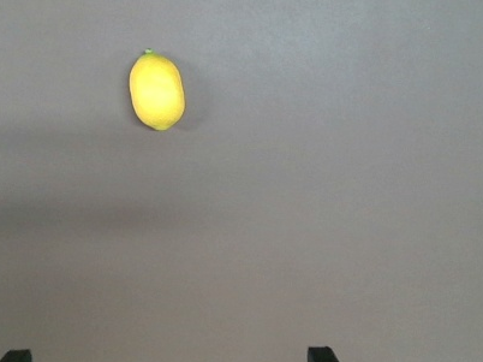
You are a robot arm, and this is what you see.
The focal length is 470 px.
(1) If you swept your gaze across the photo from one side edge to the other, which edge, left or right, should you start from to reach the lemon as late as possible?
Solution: right
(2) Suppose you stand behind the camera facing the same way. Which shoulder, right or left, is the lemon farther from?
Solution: right
